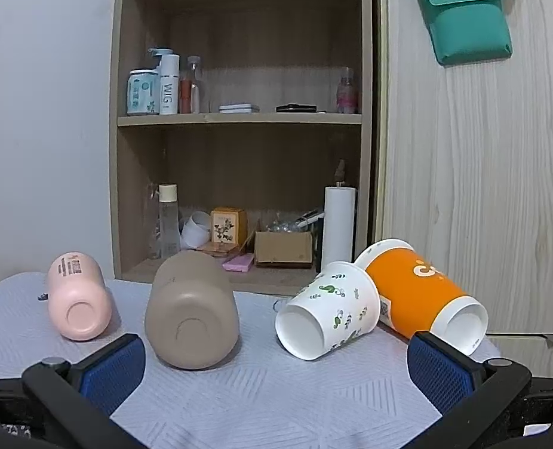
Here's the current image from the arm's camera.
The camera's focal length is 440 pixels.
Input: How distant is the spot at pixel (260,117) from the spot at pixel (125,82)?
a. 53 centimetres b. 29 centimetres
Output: b
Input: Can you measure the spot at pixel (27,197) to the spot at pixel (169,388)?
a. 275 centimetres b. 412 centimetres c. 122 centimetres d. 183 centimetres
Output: c
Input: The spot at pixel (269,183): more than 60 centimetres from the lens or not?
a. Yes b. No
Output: a
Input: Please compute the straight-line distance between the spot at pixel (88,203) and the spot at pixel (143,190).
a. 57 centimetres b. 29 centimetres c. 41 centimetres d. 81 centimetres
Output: c
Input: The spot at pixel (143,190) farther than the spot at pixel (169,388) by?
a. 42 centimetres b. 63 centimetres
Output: b
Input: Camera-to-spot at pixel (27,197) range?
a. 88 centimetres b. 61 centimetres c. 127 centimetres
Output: c
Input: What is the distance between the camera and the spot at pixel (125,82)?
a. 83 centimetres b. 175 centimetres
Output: a
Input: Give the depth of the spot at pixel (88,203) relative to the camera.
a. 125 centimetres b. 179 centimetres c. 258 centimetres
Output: a
